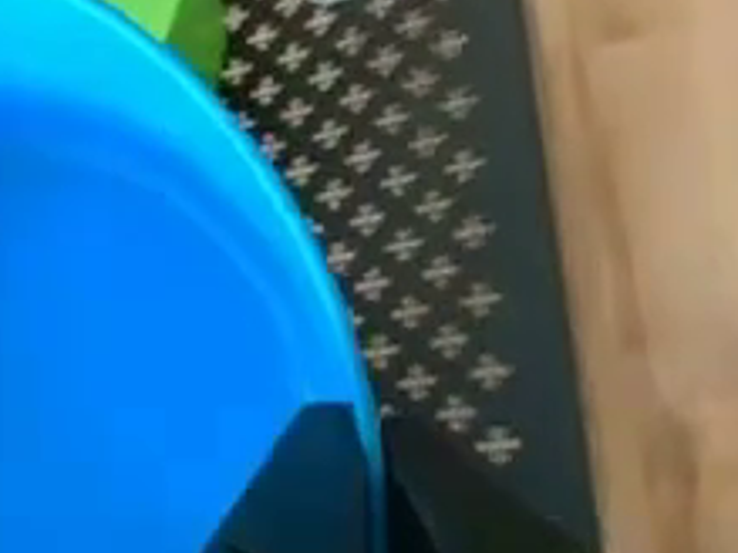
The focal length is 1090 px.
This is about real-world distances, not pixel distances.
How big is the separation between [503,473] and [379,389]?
0.033m

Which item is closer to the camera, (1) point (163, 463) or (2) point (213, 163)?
(2) point (213, 163)

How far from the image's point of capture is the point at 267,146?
0.270 meters

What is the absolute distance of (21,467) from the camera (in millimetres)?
146

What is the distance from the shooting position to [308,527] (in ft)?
0.260

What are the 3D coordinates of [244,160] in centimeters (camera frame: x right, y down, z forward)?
(-1.1, -1.0, 9.7)

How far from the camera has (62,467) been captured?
0.146 meters

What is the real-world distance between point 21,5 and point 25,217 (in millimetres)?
38

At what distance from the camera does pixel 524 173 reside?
0.810 feet

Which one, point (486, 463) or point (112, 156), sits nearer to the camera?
point (112, 156)

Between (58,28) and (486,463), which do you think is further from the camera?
(486,463)

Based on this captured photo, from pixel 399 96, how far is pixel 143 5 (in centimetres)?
8.1

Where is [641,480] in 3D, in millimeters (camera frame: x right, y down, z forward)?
(89, 67, 367)

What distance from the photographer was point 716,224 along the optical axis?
38.4 centimetres

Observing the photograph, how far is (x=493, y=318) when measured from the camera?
0.239 meters

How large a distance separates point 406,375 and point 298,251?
147 mm

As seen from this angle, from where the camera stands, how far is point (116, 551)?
0.145m

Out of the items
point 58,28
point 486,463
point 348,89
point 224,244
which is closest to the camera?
point 58,28

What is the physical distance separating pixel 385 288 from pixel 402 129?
0.039 metres

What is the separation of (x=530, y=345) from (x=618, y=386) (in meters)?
0.154

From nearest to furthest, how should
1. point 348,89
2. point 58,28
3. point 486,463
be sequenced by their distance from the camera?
point 58,28 → point 486,463 → point 348,89

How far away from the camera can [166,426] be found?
14.1cm

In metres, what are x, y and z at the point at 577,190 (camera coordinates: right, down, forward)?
(0.074, -0.031, 0.402)
